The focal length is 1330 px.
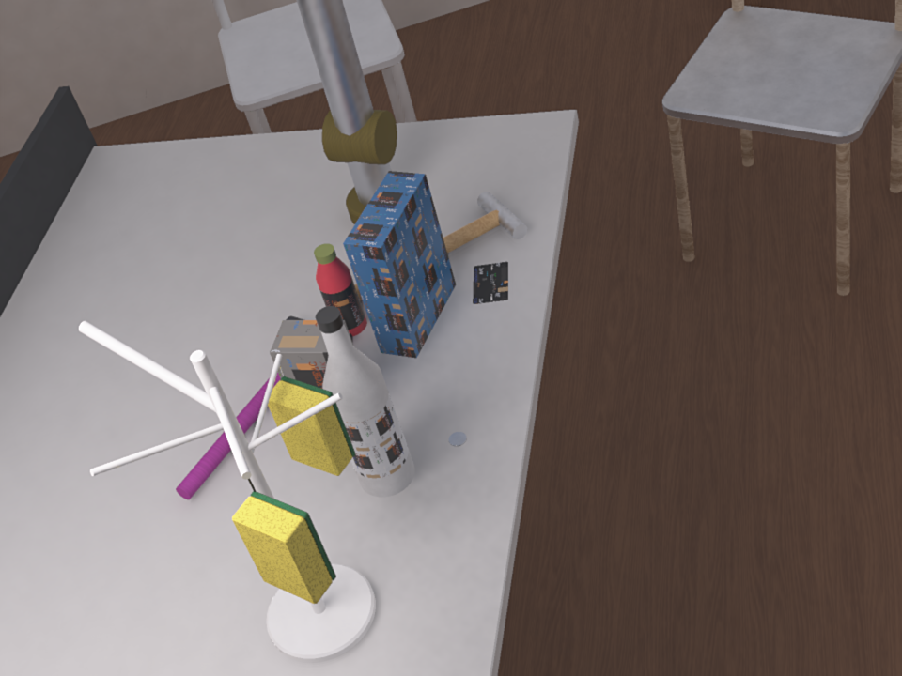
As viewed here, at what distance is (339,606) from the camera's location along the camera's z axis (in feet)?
5.345

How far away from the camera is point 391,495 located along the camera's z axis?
1.754 m

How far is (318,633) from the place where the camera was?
1607 mm

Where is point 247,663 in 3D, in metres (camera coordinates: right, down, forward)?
(-0.247, 0.395, 1.614)

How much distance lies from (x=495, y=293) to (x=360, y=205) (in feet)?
1.012

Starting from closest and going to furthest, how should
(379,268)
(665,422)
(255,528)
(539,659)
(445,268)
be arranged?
(255,528)
(379,268)
(445,268)
(539,659)
(665,422)

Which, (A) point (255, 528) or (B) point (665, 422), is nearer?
(A) point (255, 528)

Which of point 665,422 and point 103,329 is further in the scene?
point 665,422

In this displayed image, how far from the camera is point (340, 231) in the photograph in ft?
7.142

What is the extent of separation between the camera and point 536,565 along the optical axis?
2.681 m

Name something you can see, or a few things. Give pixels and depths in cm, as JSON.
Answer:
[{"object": "sponge", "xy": [315, 433], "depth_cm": 149.6}]

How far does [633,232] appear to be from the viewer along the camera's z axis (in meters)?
3.337

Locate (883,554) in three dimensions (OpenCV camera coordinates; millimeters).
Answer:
(824, 413, 2536)

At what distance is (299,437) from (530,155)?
2.840ft

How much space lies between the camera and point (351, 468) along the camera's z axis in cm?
180.4

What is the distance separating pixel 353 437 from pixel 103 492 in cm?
42.2

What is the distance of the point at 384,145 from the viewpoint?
2.071 meters

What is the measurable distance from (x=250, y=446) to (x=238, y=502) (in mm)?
405
